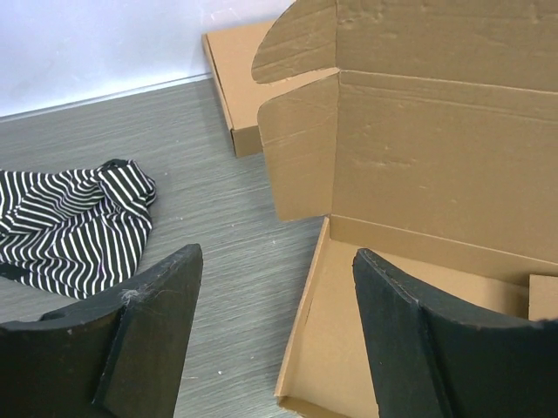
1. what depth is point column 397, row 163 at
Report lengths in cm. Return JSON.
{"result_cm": 26.2}
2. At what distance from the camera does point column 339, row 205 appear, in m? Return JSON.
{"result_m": 0.323}
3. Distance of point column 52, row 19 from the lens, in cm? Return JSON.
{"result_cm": 42.6}
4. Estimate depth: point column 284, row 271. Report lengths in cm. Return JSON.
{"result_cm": 40.2}
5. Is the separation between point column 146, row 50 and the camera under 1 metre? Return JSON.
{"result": true}
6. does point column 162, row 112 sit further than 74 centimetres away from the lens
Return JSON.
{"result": false}
